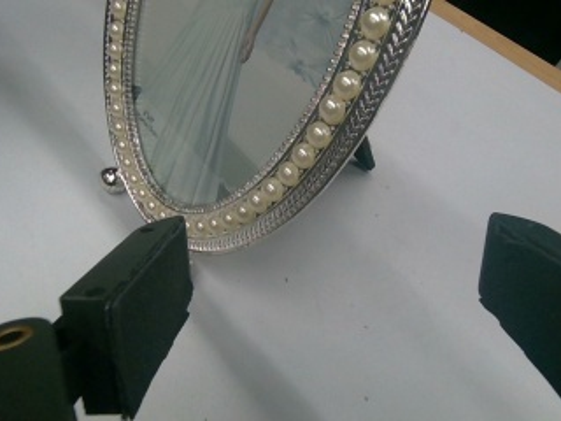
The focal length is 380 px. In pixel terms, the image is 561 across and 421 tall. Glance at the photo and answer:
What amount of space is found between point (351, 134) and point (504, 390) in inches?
5.38

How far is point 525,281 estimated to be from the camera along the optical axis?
0.077 m

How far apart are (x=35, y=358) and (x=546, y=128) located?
343 mm

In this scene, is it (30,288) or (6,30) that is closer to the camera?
(30,288)

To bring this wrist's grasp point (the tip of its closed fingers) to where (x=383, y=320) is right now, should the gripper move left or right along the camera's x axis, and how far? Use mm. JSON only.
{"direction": "right", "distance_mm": 30}

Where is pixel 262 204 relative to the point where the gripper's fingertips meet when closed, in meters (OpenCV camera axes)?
(-0.021, -0.008, 0.012)

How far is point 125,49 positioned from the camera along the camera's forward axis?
0.157 m

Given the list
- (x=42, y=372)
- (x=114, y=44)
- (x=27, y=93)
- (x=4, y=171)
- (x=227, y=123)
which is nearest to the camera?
(x=42, y=372)

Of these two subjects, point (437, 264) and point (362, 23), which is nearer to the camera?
point (362, 23)

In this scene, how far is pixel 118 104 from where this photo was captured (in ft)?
0.536

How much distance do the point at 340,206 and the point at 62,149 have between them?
0.465 feet

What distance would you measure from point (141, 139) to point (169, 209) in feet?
0.109

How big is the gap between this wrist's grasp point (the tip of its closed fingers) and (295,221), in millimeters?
80

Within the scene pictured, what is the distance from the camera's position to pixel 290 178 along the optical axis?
11.6 centimetres

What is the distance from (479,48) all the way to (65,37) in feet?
1.111

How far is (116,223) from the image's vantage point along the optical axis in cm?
17.3

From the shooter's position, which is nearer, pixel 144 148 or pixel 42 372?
pixel 42 372

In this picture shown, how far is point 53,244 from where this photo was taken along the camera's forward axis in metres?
0.163

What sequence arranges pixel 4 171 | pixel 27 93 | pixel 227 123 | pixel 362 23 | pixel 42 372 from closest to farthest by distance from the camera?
pixel 42 372 < pixel 362 23 < pixel 227 123 < pixel 4 171 < pixel 27 93

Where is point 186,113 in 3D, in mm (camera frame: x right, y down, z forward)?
(-36, -37, 148)

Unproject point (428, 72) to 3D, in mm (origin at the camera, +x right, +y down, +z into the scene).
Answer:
(119, -111, 299)

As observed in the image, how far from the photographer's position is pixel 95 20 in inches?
10.18

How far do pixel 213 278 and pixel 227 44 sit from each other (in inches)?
3.67

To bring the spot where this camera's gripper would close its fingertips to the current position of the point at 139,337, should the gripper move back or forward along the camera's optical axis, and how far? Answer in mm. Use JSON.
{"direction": "back", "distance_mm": 43}

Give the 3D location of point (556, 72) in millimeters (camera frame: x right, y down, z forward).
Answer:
(288, -144, 378)

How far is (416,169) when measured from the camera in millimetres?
229

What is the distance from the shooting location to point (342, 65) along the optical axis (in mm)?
102
